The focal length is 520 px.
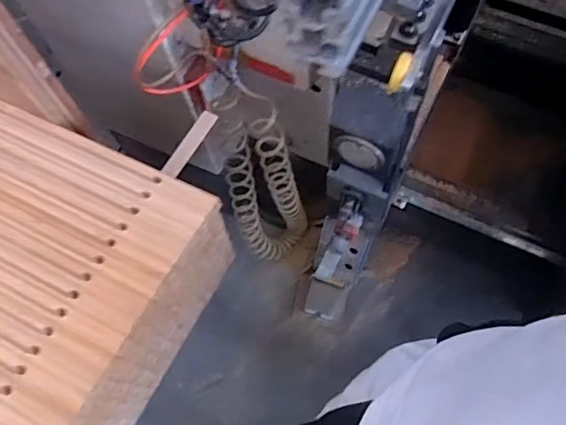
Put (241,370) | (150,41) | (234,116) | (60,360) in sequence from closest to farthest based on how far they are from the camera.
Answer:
(60,360)
(150,41)
(234,116)
(241,370)

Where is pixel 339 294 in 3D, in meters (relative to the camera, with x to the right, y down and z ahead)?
(0.158, 0.230, 1.453)

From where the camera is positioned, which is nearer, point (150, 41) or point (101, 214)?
point (101, 214)

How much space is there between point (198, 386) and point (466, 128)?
113.6 cm

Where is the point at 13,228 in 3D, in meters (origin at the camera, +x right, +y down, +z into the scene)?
(-0.339, 0.020, 0.655)

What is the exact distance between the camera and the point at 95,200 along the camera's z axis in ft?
2.177

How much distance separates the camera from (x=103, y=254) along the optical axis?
633mm

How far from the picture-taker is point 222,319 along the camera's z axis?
4.914 feet

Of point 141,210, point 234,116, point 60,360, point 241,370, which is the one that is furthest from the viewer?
point 241,370

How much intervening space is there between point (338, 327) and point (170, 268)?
99.9 cm

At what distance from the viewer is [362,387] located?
518mm

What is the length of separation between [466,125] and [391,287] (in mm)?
583

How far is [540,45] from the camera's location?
1.467 m

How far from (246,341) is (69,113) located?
0.950 meters

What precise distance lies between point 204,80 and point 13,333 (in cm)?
55.3

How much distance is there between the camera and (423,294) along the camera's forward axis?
1554 millimetres

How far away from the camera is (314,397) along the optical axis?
4.753 ft

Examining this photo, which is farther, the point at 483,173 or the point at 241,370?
the point at 483,173

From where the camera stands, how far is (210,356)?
1.457 meters

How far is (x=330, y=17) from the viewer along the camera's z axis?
1.187 feet

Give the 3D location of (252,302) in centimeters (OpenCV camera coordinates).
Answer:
(-8.8, 26.3, 152.0)

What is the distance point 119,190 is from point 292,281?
3.059 ft
